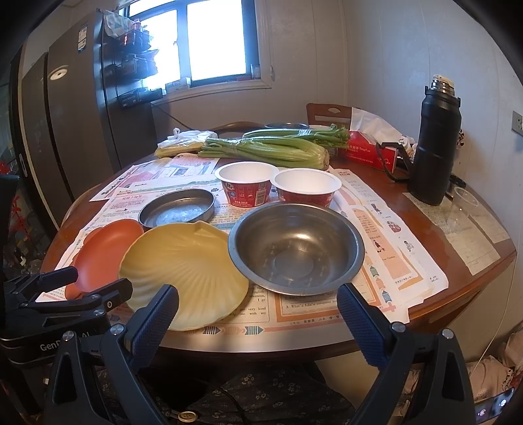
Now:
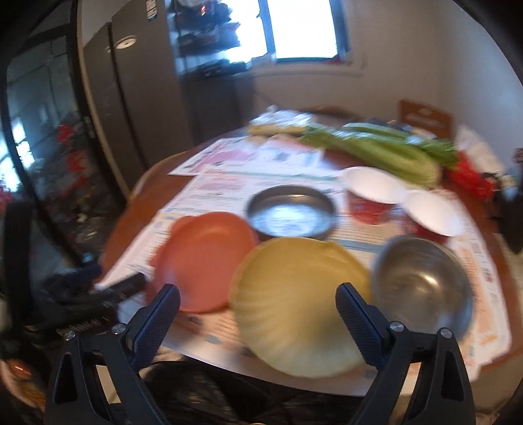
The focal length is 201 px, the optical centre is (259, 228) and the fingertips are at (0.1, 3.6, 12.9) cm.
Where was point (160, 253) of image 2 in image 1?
[76, 259]
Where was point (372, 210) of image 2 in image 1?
[245, 193]
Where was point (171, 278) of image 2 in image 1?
[84, 278]
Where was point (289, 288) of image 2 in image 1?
[167, 266]
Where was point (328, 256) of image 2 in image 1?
[199, 235]
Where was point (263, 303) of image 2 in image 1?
[145, 280]
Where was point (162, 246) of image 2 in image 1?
[78, 253]
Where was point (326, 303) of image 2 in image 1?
[201, 273]
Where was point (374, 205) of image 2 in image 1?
[243, 187]
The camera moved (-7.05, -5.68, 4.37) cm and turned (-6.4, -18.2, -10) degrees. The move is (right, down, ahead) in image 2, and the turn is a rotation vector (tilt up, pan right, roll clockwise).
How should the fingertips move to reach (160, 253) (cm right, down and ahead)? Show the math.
Same point in image 1: (76, 259)
Lens distortion: noticeable, but triangulation still works here
Corrected for the turn = (76, 259) rotated by (6.4, 18.2, 10) degrees = (169, 211)
Disparity in y = 211 - 253 = -42 px
Pixels from centre = 211 - 228 = -17 px
Depth = (focal length · move down - pixels from centre · move ahead) / disparity = (201 · (-5.68) - (-17) · 4.37) / (-42) = (-1141.68 - (-74.29)) / (-42) = -1067.39 / (-42) = 25.4 cm
Right of the camera ≈ -13.6 cm
Down from the camera ≈ 3.5 cm
From the fingertips = (right, down, depth) - fingertips = (-13.6, 3.5, 25.4) - (0.1, 3.6, 12.9) = (-13.7, -0.1, 12.5) cm
If I closed now, would that point be between the fingertips? no
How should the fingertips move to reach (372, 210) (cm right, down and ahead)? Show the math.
Same point in image 1: (245, 193)
Lens distortion: too large to triangulate
Estimated depth ≈ 24.4 cm
Right of the camera ≈ 15.6 cm
Down from the camera ≈ -2.6 cm
From the fingertips = (right, down, depth) - fingertips = (15.6, -2.6, 24.4) - (0.1, 3.6, 12.9) = (15.5, -6.2, 11.5) cm
If I closed now, would that point be between the fingertips? no
